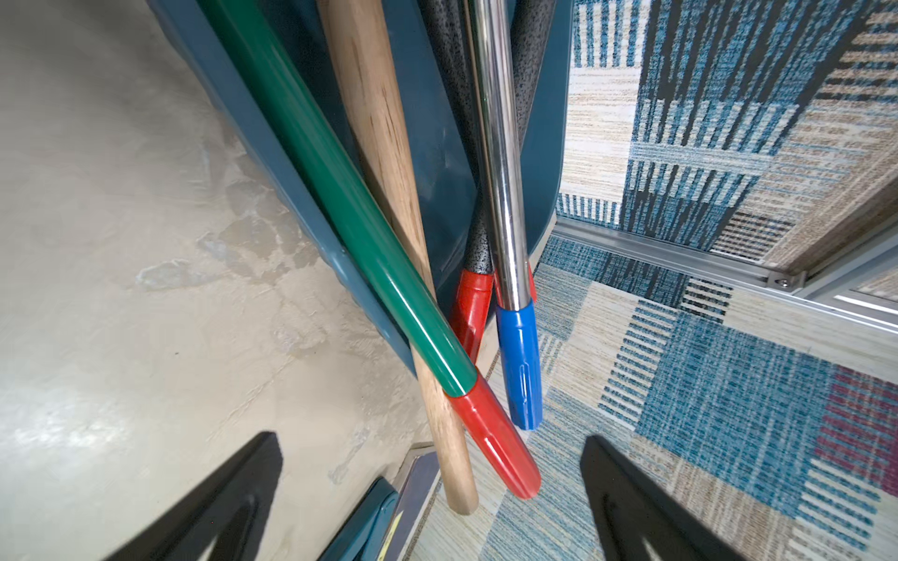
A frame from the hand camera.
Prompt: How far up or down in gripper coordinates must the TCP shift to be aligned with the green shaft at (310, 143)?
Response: Up by 75 millimetres.

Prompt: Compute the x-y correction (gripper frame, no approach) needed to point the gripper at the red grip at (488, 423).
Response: Right by 32 millimetres, down by 74 millimetres.

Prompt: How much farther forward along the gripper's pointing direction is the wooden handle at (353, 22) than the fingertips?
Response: ~104 millimetres.

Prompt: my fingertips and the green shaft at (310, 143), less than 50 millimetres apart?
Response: No.

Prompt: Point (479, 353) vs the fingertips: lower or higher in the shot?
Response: Higher.

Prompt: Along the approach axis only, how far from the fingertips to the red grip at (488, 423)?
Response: ~69 millimetres.

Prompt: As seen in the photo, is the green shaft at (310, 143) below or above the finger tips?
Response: Above.

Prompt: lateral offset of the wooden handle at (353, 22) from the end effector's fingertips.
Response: Left by 35 millimetres.

